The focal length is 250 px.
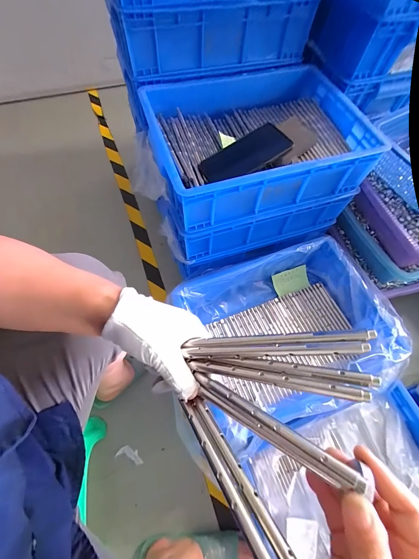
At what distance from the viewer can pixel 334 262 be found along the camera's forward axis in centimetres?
61.6

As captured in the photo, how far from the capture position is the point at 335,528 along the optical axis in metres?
0.19

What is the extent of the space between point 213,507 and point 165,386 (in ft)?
1.64

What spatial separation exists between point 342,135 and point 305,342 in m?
0.53

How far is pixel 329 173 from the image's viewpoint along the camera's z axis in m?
0.47

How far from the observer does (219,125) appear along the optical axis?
545 mm

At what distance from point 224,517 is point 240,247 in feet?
1.92

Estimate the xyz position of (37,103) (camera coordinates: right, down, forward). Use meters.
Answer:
(-0.814, -0.836, 1.201)

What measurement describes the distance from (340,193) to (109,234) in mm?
826

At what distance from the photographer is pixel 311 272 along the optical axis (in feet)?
2.21

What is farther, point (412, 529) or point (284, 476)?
point (284, 476)

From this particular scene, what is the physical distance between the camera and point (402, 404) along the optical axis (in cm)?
58.0

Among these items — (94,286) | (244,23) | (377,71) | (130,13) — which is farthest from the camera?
(377,71)

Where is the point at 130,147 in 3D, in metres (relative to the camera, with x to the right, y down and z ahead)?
(-0.340, -0.563, 1.084)

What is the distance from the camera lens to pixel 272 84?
60.5 centimetres

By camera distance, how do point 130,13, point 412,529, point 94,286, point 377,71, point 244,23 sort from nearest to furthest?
point 412,529 → point 94,286 → point 130,13 → point 244,23 → point 377,71

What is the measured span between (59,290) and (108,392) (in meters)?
0.43

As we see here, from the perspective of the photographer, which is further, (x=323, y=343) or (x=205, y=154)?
(x=205, y=154)

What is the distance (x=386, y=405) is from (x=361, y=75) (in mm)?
736

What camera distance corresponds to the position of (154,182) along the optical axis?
574 millimetres

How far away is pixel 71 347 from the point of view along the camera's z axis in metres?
0.31

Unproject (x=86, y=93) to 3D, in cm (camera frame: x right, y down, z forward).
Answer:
(-57.7, -87.2, 118.9)

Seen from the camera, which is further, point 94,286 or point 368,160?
point 368,160
